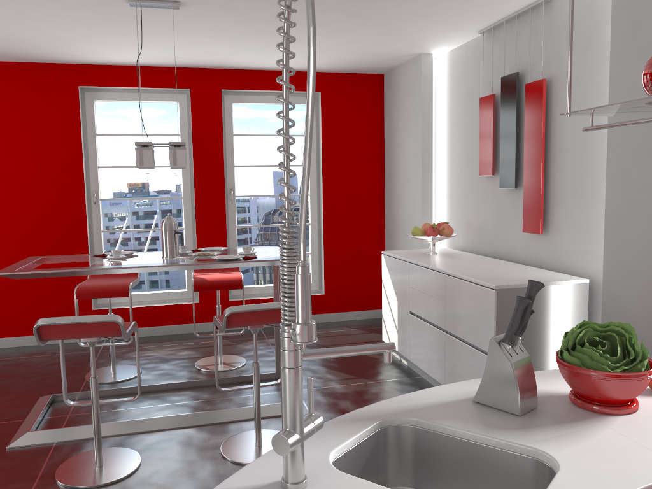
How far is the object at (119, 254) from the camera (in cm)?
385.0
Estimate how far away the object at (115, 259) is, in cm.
364.2
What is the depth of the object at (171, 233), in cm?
366.0
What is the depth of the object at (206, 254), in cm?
371.1
